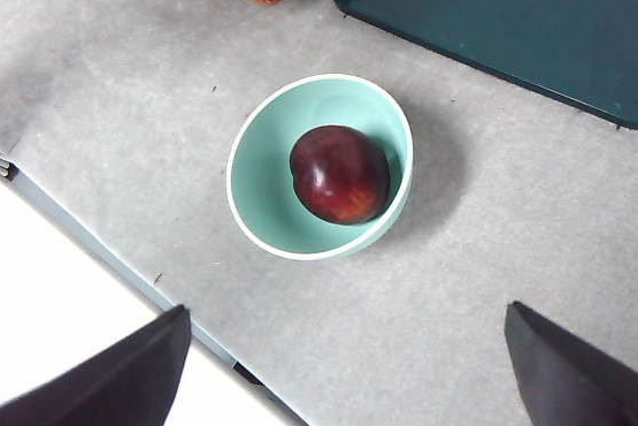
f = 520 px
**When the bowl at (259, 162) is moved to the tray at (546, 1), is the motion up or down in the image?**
up

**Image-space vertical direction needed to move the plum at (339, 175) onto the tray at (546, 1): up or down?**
up

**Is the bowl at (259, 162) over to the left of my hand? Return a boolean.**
true

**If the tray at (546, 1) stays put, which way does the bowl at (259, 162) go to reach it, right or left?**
right

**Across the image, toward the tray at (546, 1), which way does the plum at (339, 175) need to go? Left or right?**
right

